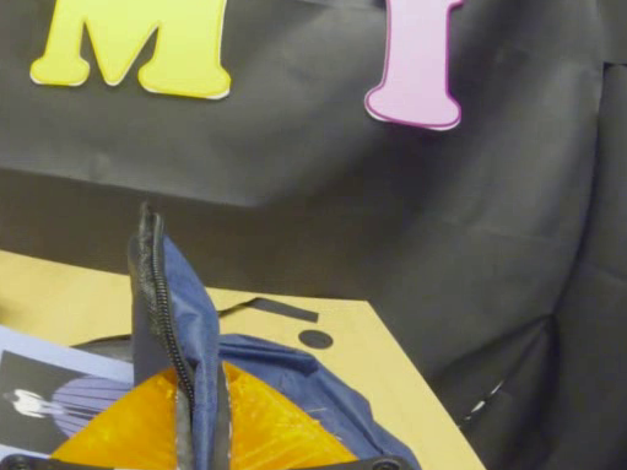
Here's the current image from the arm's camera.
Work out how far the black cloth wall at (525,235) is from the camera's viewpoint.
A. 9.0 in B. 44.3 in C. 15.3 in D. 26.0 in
D.
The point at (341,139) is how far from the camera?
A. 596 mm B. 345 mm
A.
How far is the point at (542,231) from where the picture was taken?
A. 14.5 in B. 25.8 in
B.
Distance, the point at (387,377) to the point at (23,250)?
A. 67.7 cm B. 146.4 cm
A.
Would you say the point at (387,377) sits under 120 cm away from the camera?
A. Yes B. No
A.
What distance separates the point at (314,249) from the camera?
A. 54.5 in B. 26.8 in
B.
